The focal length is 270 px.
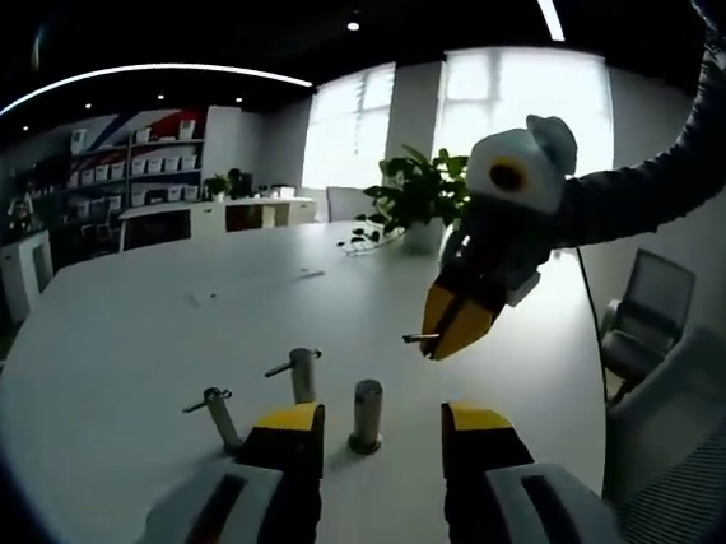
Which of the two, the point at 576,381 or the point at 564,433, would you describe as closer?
the point at 564,433

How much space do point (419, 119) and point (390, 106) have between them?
18.93 inches

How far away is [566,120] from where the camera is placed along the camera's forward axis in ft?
5.477

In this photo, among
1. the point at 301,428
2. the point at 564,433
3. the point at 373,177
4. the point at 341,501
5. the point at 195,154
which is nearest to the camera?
the point at 301,428

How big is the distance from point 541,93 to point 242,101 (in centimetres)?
531.0

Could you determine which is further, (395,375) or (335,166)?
(335,166)

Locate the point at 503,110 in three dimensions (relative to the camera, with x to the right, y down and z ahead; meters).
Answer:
(1.359, -1.636, 2.067)

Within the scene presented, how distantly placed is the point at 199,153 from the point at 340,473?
5555mm

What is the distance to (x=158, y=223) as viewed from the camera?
3.606 m

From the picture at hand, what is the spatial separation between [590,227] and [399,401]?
257 mm

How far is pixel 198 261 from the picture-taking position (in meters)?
0.611

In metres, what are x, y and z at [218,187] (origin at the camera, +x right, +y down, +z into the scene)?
(-1.757, -1.035, 2.839)

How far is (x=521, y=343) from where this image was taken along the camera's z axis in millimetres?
362

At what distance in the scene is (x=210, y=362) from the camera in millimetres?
266

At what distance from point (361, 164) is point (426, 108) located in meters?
1.242

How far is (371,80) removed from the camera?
3142 mm

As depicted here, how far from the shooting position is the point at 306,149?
427.4 cm

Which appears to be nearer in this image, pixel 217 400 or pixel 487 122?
pixel 217 400

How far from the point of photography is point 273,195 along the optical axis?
12.273 feet

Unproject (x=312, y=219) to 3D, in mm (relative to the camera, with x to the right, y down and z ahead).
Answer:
(-664, -691, 3489)

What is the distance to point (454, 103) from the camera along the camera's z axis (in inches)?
94.33

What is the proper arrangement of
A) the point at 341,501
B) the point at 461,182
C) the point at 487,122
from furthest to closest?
1. the point at 487,122
2. the point at 461,182
3. the point at 341,501

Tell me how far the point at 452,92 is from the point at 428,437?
10.416 ft
